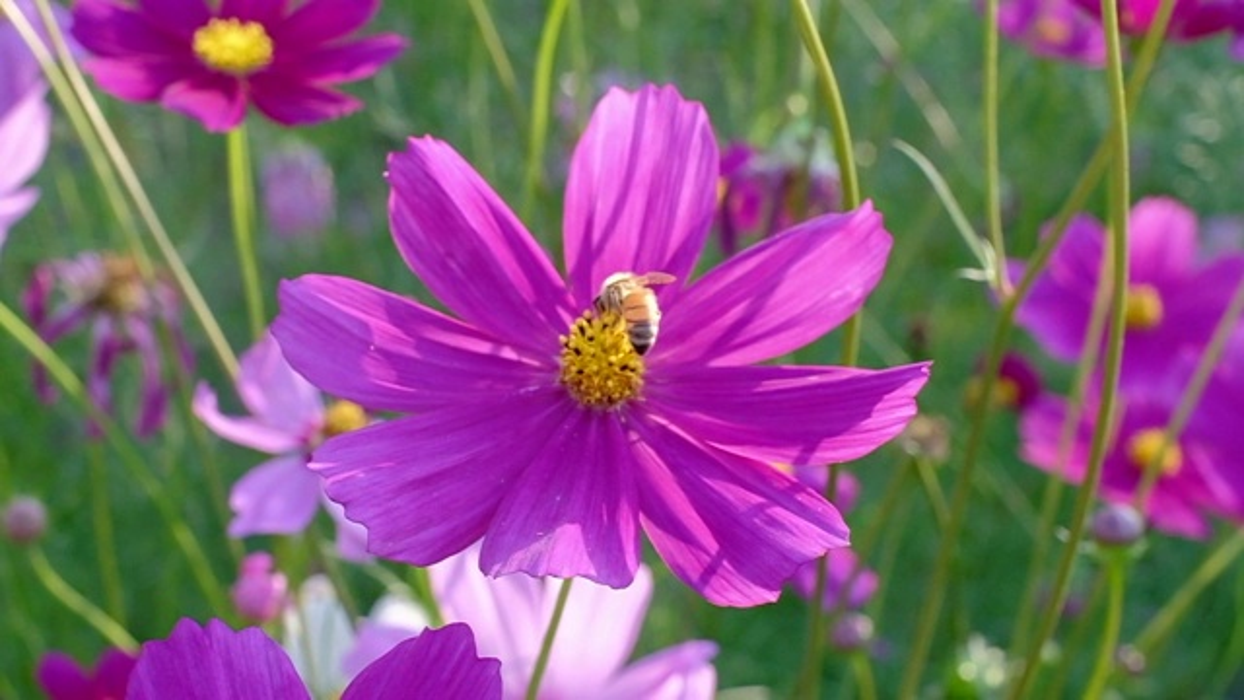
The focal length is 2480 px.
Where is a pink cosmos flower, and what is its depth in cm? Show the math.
Pixel: (584, 385)
Endpoints: (286, 356), (922, 385)
Size in pixels = sqrt((922 - 286)**2 + (385 - 356)**2) = 637 px
Real size ~ 8.4 cm
Distance from the camera = focal length * real size / size in pixels = 2480 * 8.4 / 637 = 32.7 cm
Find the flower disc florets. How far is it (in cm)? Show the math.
Pixel: (601, 362)
Endpoints: (587, 312), (611, 407)
Size in pixels = sqrt((611 - 587)**2 + (407 - 312)**2) = 98 px
Real size ~ 1.4 cm
Distance from the camera = focal length * real size / size in pixels = 2480 * 1.4 / 98 = 35.4 cm
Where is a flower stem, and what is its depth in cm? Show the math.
Pixel: (245, 224)
Endpoints: (236, 129), (257, 339)
Size in pixels = sqrt((257 - 236)**2 + (339 - 129)**2) = 211 px
Real size ~ 3.3 cm
Distance from the camera = focal length * real size / size in pixels = 2480 * 3.3 / 211 = 38.8 cm
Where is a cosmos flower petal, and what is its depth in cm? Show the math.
Pixel: (792, 409)
Endpoints: (650, 407), (914, 411)
Size in pixels = sqrt((914 - 650)**2 + (411 - 407)**2) = 264 px
Real size ~ 3.5 cm
Distance from the camera = focal length * real size / size in pixels = 2480 * 3.5 / 264 = 32.9 cm
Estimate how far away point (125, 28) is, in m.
0.39
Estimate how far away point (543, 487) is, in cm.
32.3
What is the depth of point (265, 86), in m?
0.38
